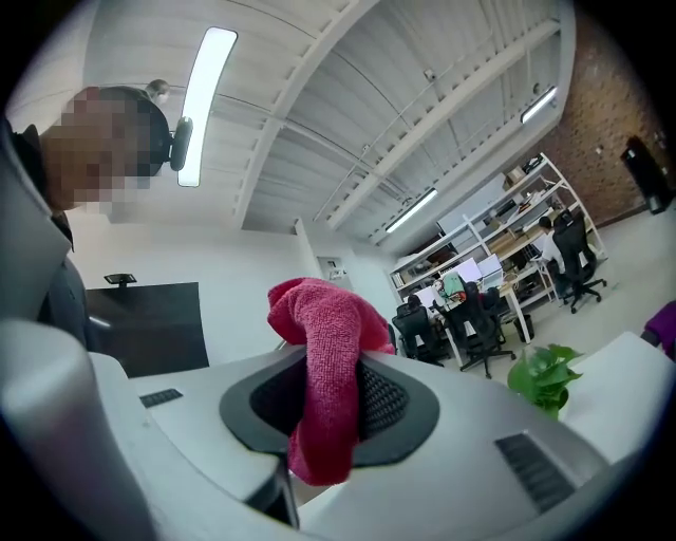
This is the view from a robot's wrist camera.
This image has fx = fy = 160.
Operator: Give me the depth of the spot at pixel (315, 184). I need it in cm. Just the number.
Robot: 204.0
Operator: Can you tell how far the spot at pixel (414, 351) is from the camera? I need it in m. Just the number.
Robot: 1.997
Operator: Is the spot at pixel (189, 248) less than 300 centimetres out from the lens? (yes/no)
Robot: Yes.
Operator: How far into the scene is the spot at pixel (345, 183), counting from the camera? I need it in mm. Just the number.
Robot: 2181
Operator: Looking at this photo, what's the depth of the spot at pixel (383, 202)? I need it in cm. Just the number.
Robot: 280.6
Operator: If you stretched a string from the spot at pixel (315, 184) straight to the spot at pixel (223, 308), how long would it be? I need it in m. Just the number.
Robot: 1.904
